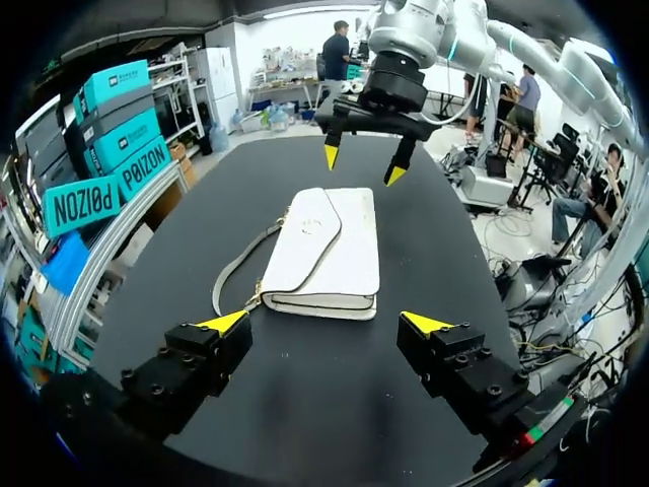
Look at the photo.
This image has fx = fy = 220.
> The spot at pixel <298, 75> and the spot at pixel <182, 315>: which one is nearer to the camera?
The spot at pixel <182, 315>.
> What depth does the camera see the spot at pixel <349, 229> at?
28.9cm.
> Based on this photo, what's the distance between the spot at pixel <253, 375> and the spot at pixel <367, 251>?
20.7cm.
